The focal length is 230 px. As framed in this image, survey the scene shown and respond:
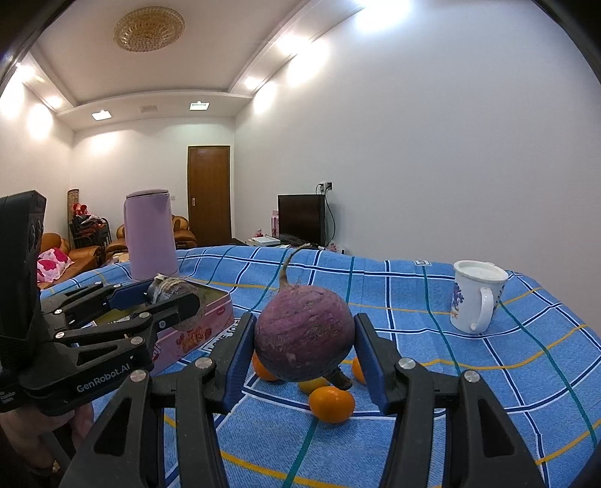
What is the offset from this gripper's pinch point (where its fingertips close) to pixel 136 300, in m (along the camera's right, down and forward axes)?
(-0.138, -0.002, 0.022)

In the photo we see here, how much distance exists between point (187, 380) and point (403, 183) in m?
1.52

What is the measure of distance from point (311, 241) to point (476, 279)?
1825 mm

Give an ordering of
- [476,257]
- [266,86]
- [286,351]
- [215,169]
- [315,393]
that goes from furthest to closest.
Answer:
[215,169] > [266,86] > [476,257] > [315,393] > [286,351]

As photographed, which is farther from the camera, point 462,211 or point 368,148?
point 368,148

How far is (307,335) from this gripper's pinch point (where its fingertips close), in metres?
0.04

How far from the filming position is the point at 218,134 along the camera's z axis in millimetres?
3937

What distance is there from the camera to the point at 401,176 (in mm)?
1327

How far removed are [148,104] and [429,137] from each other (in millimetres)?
4168

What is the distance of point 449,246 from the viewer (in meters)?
1.12

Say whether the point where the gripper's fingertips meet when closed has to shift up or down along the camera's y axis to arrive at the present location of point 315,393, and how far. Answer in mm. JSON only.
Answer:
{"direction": "down", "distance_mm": 80}

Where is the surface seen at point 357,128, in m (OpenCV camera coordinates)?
(0.415, -0.999, 1.547)

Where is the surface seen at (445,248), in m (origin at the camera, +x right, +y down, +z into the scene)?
(0.817, -0.056, 1.147)

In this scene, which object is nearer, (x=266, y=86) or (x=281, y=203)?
(x=281, y=203)

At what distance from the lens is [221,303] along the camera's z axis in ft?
1.02

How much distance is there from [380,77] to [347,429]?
6.201ft

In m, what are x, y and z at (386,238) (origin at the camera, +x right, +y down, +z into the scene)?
(0.573, -0.133, 1.511)

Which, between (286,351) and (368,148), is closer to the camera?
(286,351)

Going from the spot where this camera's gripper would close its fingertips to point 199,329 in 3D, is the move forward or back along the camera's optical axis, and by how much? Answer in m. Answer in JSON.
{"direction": "forward", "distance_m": 0.142}

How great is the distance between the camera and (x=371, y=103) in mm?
1371

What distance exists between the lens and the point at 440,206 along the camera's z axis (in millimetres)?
1133

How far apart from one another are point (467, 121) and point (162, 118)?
15.676ft

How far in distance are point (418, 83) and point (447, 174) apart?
652mm

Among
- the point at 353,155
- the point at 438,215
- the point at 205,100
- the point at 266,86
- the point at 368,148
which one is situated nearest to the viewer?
the point at 438,215

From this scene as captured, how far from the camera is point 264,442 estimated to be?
5.57 inches

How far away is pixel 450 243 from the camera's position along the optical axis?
1112 millimetres

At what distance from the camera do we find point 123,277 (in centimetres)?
48.0
